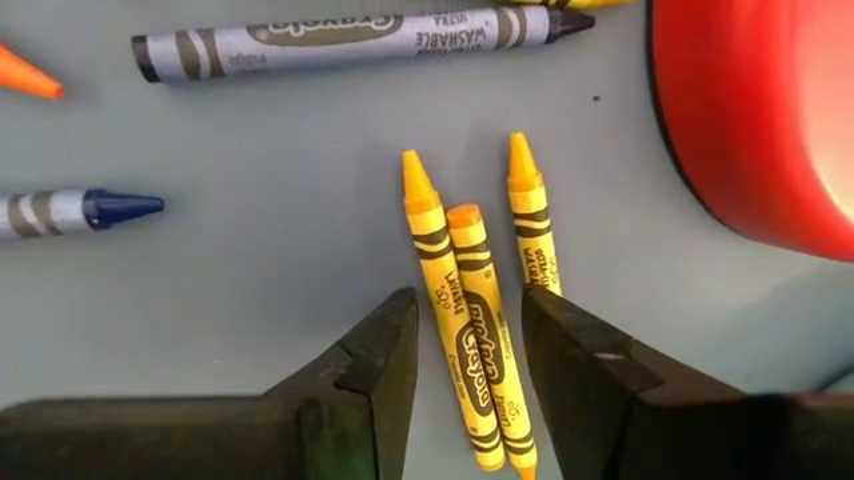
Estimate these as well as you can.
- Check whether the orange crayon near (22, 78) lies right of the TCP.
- no
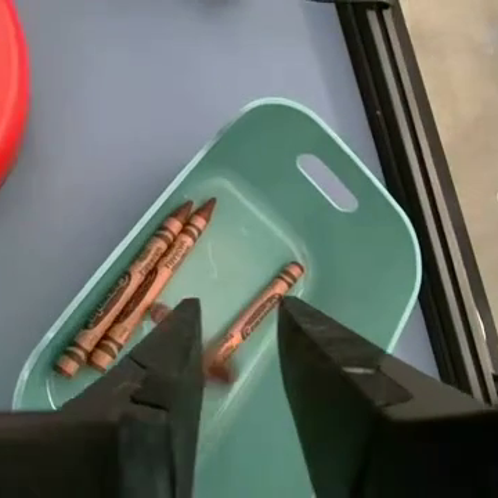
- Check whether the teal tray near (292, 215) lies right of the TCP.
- yes
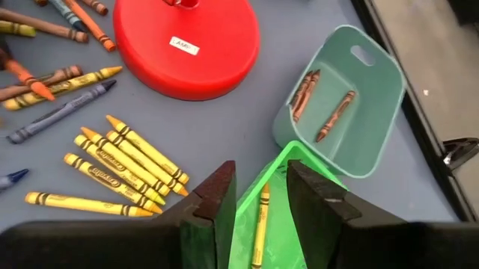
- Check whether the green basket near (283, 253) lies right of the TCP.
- yes
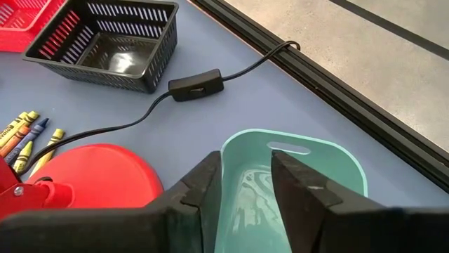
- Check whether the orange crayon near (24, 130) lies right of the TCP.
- no
